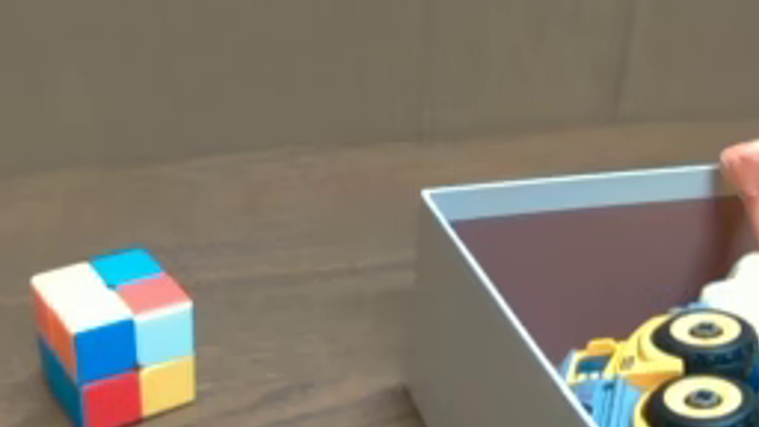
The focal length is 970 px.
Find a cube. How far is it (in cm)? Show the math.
Position in the image: (111, 303)
Edge pixels: (95, 258), (141, 420)
Size in pixels = √((141 - 95)² + (420 - 258)²) = 168 px
Actual size ≈ 6.8 cm
Depth = focal length × actual size / size in pixels = 970 × 6.8 / 168 = 39.3 cm
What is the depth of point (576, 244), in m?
0.387
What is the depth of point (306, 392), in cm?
40.6
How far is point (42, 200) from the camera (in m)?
0.567
